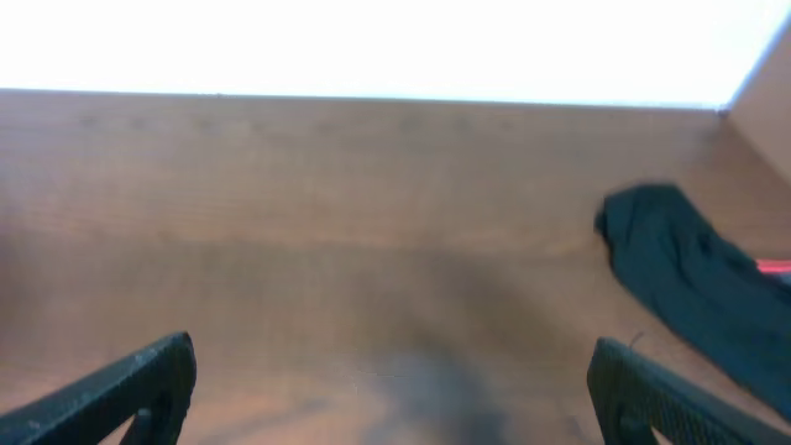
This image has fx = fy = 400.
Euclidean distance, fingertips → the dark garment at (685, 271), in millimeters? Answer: 433 millimeters
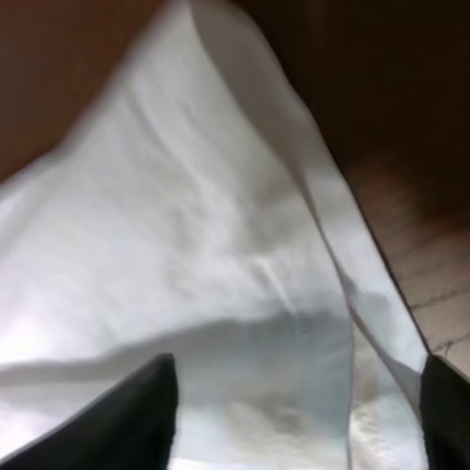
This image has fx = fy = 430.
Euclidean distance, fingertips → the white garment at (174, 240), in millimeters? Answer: 69 millimeters
